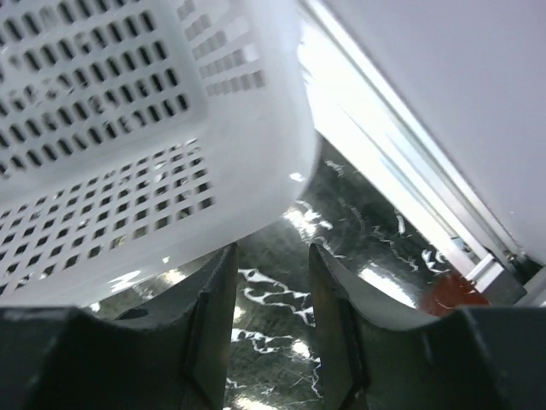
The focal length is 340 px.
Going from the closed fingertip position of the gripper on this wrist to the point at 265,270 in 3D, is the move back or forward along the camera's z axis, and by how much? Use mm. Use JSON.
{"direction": "forward", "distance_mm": 121}

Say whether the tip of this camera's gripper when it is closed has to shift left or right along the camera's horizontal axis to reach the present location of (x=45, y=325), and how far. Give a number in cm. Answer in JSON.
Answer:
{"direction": "left", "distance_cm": 2.1}

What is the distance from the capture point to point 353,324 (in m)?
0.069

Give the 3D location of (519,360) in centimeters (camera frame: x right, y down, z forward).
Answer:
(2.3, 1.4, 3.1)

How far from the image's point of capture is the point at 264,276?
0.272m

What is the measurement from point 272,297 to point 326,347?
186mm

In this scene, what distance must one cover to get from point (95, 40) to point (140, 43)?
0.024 m

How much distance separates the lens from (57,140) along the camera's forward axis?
204 millimetres

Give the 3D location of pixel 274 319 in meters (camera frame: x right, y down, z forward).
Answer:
(-0.002, 0.096, 0.290)

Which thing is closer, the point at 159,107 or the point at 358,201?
the point at 159,107

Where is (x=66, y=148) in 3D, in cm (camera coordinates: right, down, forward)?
(-13.2, -3.8, 20.8)

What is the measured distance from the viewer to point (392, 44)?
0.758 ft

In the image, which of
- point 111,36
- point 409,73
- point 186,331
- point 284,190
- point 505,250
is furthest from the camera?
point 505,250

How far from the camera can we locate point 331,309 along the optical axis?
8.9 cm

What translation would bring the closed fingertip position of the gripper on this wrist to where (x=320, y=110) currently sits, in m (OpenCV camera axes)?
(0.033, -0.088, 0.086)

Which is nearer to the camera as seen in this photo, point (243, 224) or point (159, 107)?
point (243, 224)

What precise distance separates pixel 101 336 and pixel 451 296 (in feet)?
1.180

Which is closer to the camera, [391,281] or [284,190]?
[284,190]

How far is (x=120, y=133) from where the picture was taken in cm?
21.1

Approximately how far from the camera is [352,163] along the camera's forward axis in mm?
254

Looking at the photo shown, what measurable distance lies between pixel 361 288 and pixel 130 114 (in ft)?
0.597

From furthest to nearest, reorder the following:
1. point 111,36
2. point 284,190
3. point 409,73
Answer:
point 409,73 → point 111,36 → point 284,190

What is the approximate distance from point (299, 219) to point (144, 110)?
134mm

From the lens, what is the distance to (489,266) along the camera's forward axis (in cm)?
33.1

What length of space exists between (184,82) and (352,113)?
118mm

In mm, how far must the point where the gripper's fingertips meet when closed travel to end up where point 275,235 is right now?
112

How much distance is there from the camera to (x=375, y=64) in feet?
0.794
